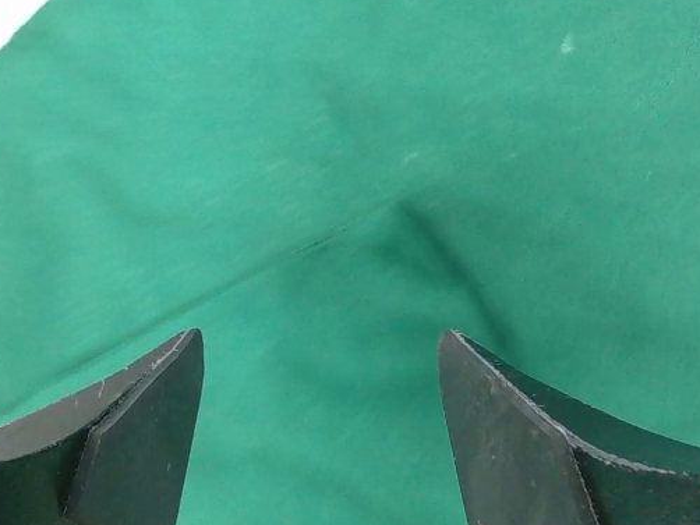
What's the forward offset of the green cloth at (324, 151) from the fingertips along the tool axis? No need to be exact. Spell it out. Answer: Nine centimetres.
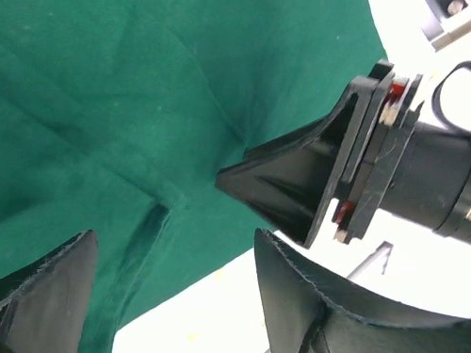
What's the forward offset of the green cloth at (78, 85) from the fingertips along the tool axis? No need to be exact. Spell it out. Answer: Eight centimetres.
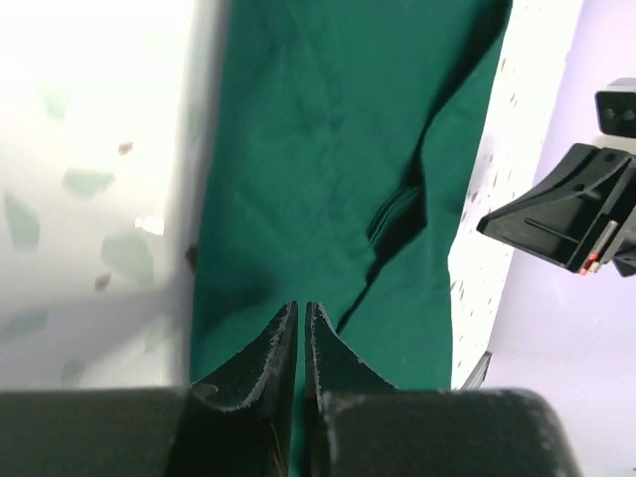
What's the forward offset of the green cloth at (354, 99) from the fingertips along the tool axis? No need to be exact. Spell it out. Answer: Ten centimetres.
